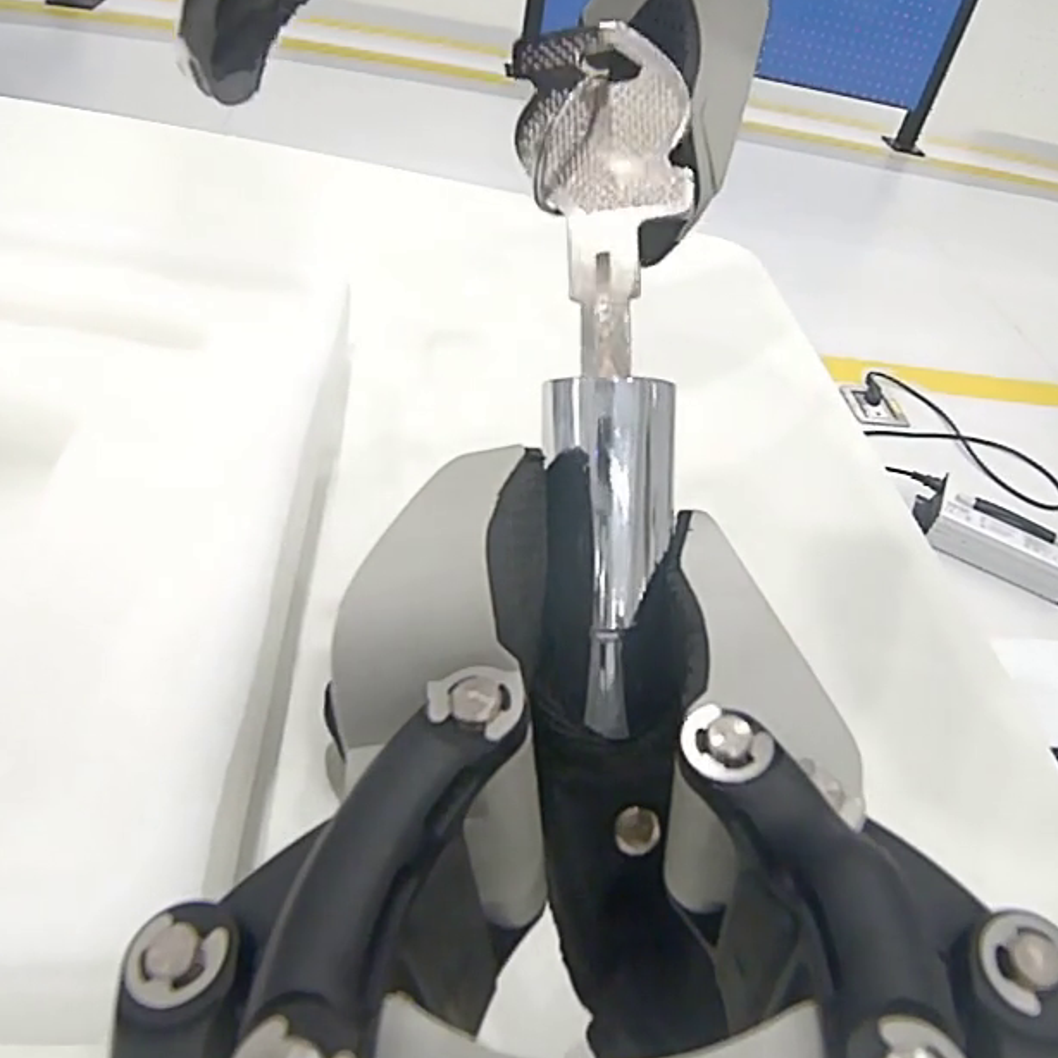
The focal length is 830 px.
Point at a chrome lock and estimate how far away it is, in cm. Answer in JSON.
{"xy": [609, 452], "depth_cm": 10.9}
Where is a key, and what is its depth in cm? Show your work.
Location: (602, 142)
Opposite edges: (599, 27), (606, 213)
Size in pixels = √((606 − 599)² + (213 − 27)²) = 186 px
Actual size ≈ 2.5 cm
Depth = focal length × actual size / size in pixels = 830 × 2.5 / 186 = 11.2 cm
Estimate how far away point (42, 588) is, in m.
0.220
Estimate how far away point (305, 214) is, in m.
0.486
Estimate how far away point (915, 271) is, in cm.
229.3
